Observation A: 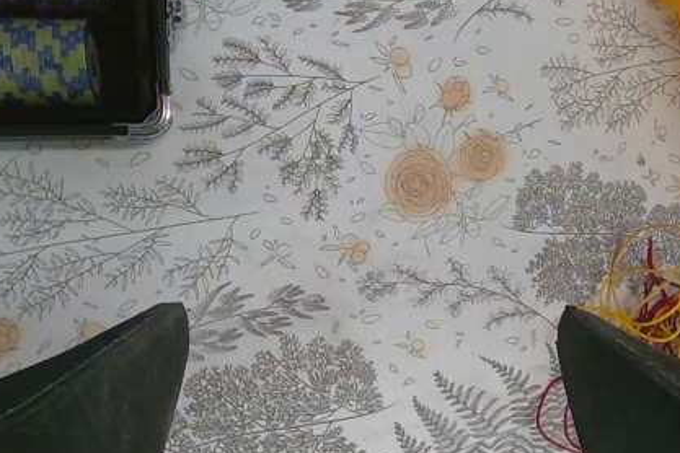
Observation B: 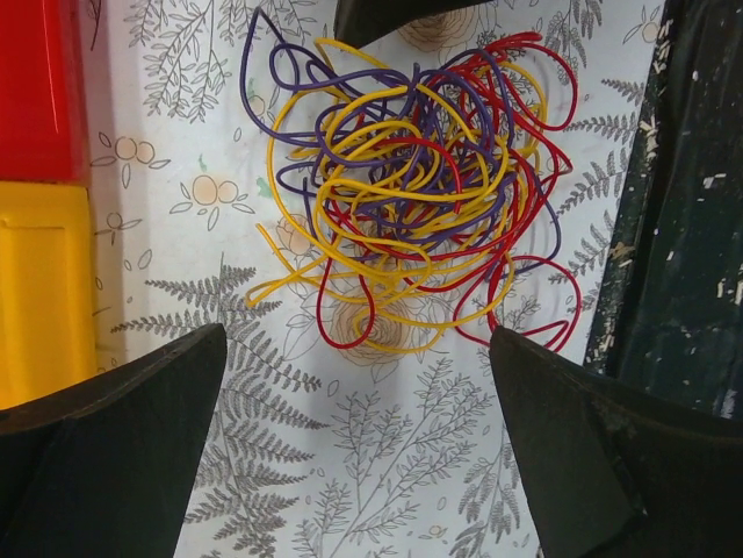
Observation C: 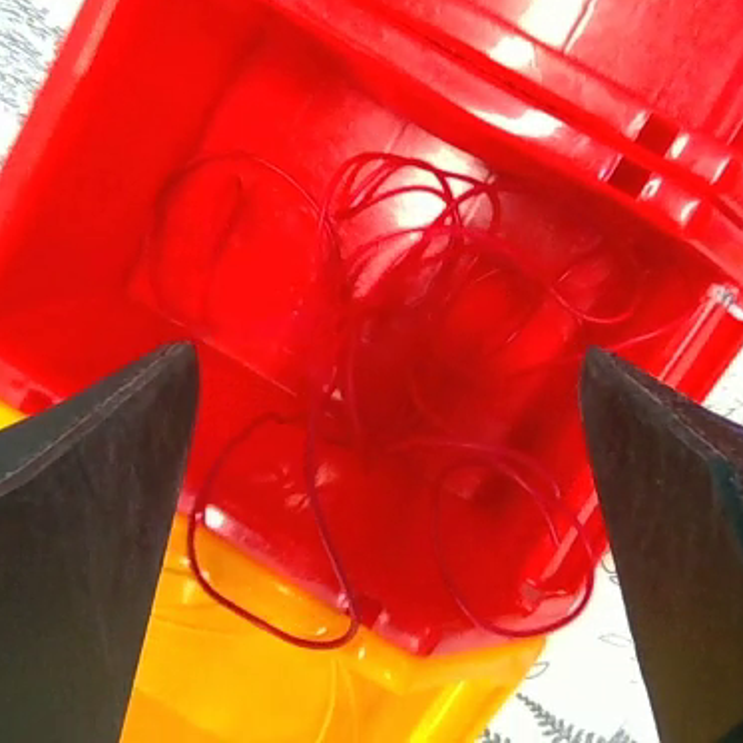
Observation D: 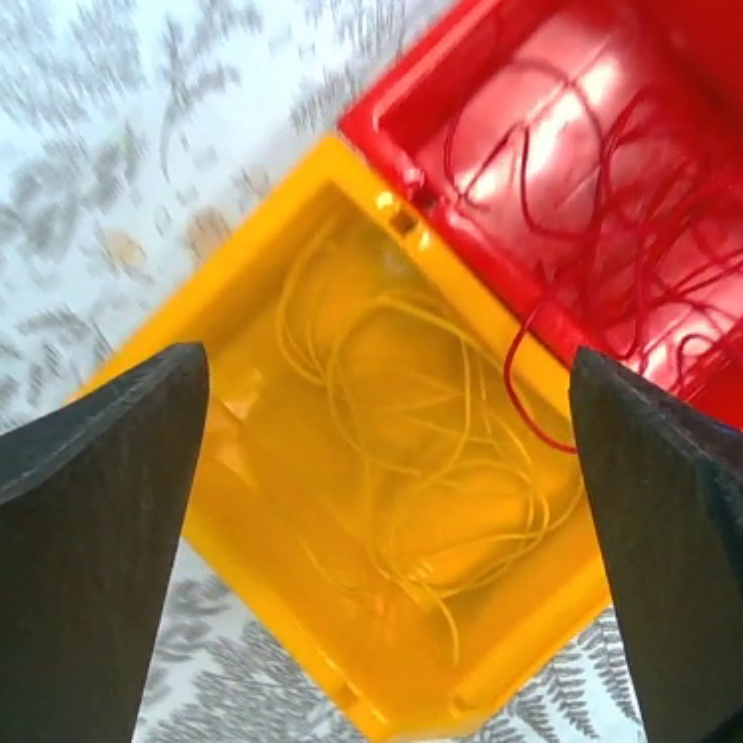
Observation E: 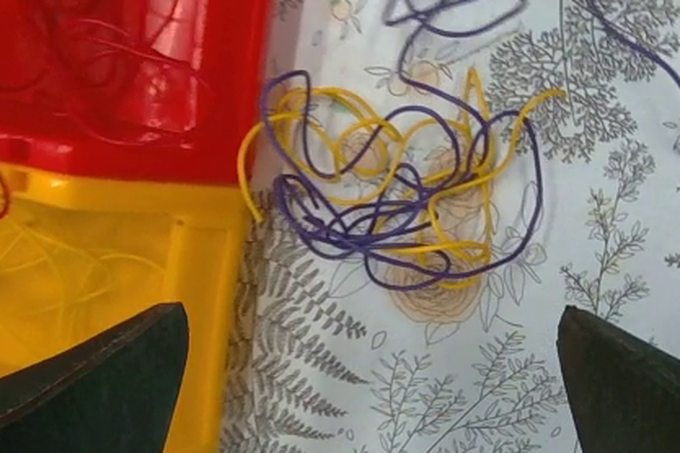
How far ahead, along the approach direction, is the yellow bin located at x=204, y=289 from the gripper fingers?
5.7 cm.
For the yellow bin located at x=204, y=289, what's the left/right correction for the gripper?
Left: 6.4 cm.
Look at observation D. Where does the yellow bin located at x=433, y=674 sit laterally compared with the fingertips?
Right: 1.5 cm.
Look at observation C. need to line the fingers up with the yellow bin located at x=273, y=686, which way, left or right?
Left.
